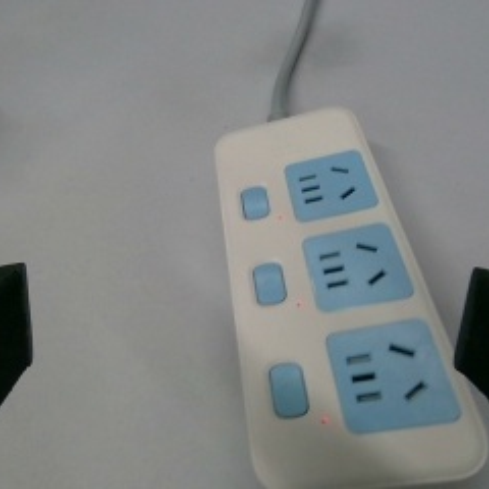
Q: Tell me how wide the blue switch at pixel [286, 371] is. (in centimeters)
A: The blue switch at pixel [286, 371]: about 1.2 centimeters.
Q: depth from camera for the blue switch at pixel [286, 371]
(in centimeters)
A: It's 15.4 centimeters away.
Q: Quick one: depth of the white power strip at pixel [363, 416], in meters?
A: 0.139 meters.
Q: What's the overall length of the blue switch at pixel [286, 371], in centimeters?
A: I'd put the blue switch at pixel [286, 371] at 1.8 centimeters.
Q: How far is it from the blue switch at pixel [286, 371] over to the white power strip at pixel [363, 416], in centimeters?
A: Approximately 2.8 centimeters.
